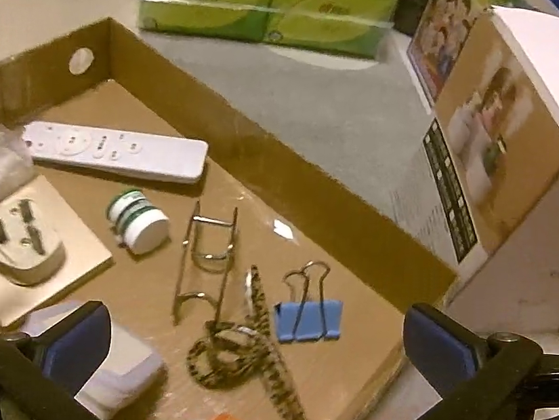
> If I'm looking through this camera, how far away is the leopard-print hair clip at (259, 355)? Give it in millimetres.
292 mm.
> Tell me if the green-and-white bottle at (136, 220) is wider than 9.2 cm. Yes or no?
no
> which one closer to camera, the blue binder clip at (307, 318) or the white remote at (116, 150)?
The blue binder clip, I think.
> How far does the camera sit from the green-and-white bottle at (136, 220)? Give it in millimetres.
The depth is 313 mm.
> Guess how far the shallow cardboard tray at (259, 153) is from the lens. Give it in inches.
Looks like 13.9 in.
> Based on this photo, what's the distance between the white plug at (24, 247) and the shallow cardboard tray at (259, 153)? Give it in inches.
Close to 6.7 in.
